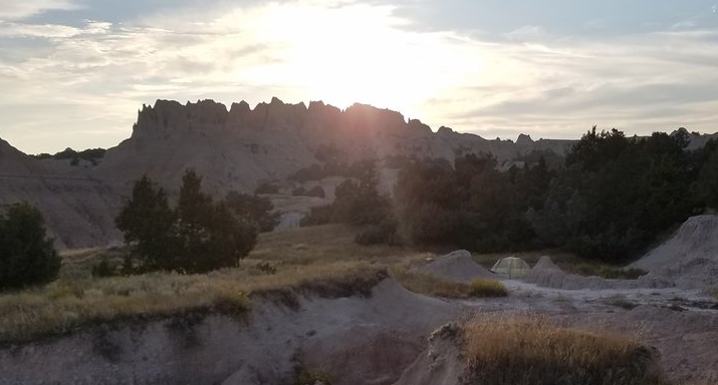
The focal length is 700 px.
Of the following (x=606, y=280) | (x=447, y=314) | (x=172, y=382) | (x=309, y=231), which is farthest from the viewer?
(x=309, y=231)

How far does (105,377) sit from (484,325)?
7.31m

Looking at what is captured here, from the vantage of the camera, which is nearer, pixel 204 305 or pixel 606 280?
pixel 204 305

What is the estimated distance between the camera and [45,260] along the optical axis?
2339 cm

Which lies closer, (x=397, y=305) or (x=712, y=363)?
(x=712, y=363)

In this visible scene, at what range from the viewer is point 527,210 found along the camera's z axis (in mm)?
50561

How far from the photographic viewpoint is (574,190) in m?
46.8

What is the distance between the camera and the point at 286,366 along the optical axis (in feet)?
47.8

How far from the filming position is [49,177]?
258 feet

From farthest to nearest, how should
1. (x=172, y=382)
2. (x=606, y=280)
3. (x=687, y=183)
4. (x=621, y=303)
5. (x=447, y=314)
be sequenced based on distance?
(x=687, y=183) → (x=606, y=280) → (x=621, y=303) → (x=447, y=314) → (x=172, y=382)

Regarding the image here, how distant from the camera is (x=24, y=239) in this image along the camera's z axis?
23415mm

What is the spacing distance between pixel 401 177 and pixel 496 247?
12029 mm

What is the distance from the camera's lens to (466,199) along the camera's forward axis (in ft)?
193

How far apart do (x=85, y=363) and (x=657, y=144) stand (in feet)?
165

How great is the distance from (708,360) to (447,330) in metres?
8.57

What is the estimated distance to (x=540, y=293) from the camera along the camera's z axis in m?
27.1

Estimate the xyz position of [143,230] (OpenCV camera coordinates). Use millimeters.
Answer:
(-9278, 1618, 30068)

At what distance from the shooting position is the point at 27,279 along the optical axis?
22.8 meters

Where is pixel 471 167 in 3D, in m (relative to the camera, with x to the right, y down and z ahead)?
(10.23, -2.24, 63.97)

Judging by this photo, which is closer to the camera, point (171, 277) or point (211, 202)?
point (171, 277)

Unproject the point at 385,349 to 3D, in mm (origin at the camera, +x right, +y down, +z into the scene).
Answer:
(557, 3355, 15038)

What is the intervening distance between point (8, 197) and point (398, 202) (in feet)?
133

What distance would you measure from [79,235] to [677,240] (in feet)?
185
